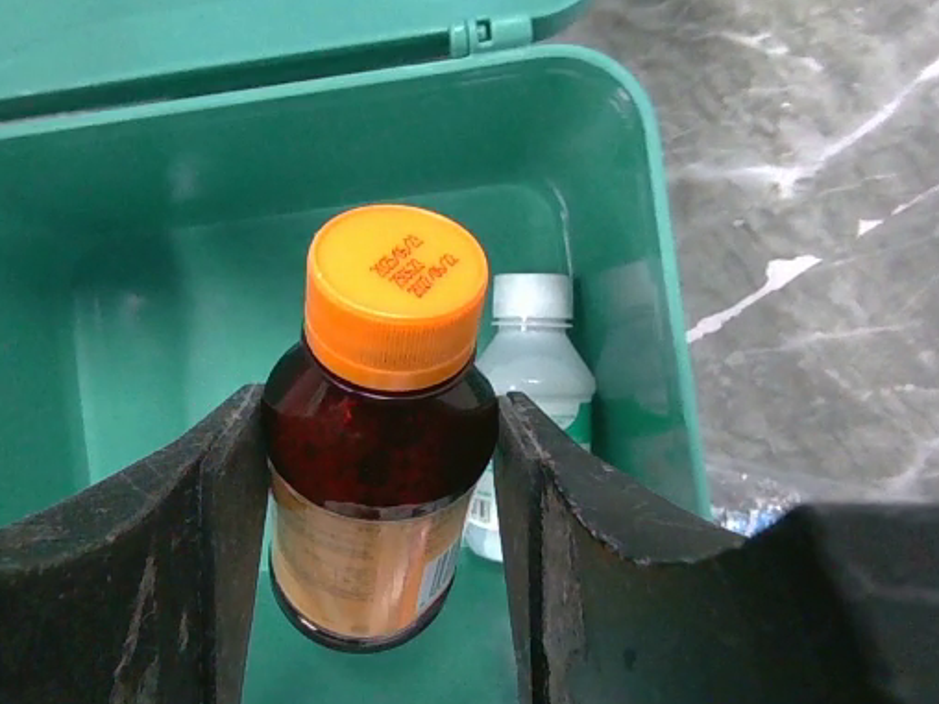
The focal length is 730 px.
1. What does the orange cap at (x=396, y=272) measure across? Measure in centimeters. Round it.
3 cm
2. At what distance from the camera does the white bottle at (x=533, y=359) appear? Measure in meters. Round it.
0.25 m
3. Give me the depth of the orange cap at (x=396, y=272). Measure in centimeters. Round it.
11 cm
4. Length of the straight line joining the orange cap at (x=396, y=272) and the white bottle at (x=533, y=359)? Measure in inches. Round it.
6 in
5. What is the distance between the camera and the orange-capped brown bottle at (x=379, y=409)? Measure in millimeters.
115 mm
